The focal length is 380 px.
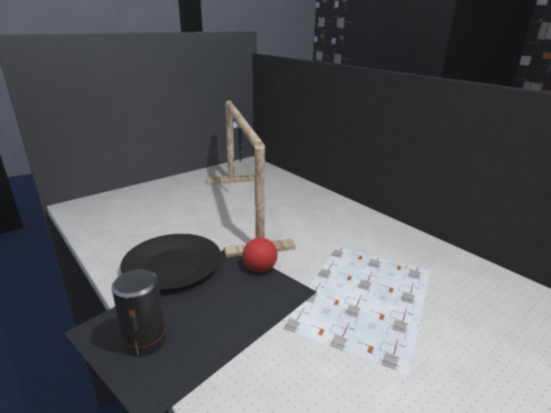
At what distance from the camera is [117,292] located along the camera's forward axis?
1.808ft

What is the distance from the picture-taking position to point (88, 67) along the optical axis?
1004 mm

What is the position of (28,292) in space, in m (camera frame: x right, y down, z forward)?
(-1.297, 0.451, 2.022)

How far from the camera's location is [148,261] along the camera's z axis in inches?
32.42

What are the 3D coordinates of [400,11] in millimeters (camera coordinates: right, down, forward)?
(607, -945, 1862)

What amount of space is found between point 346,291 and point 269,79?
794 mm

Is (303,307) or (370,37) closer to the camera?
(303,307)

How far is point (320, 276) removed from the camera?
0.793 meters

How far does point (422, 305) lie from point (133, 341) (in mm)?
510

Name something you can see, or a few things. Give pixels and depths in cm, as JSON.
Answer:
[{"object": "can", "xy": [139, 311], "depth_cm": 56.1}, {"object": "plate", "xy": [174, 258], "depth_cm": 83.4}]

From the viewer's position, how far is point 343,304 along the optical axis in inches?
28.28

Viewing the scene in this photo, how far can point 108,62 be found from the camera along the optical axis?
1029 mm

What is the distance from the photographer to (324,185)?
1.201 m

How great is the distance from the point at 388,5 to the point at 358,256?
1565 mm

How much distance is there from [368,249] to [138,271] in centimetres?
51.9

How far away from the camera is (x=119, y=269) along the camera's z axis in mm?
804

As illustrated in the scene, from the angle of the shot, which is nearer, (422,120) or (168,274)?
(168,274)
